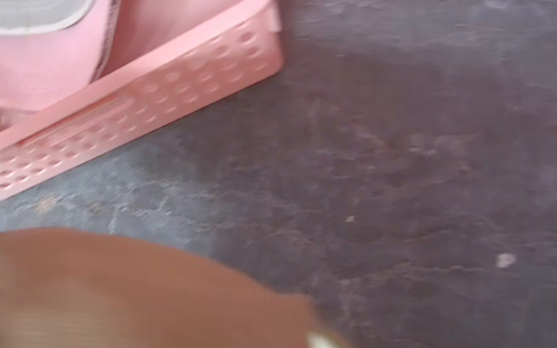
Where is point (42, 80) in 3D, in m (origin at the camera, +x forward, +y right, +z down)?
(0.305, -0.183, -0.070)

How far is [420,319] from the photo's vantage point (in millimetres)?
240

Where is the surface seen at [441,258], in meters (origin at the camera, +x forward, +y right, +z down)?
(0.247, 0.074, 0.038)

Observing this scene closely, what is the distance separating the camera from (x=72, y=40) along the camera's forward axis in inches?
11.73

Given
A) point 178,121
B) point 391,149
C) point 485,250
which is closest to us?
point 485,250

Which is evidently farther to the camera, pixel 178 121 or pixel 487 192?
pixel 178 121

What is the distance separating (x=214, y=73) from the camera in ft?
0.831

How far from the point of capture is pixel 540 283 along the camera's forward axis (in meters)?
0.239

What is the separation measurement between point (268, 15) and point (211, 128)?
0.083 meters

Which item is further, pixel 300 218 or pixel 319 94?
pixel 319 94

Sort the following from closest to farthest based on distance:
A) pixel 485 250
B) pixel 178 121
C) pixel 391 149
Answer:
pixel 485 250 < pixel 391 149 < pixel 178 121

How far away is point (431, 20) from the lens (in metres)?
0.284

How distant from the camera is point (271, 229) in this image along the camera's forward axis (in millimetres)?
262

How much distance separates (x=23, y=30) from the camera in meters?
0.294

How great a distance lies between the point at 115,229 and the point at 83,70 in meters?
0.112

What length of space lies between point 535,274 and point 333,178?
0.308ft

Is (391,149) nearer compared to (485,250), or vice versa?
(485,250)

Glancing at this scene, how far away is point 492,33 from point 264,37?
121 millimetres

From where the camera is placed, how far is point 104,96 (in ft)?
0.690

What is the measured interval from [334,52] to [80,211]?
0.194 m

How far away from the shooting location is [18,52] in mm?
301

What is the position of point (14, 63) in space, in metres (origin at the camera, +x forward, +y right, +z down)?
(0.302, -0.207, -0.084)
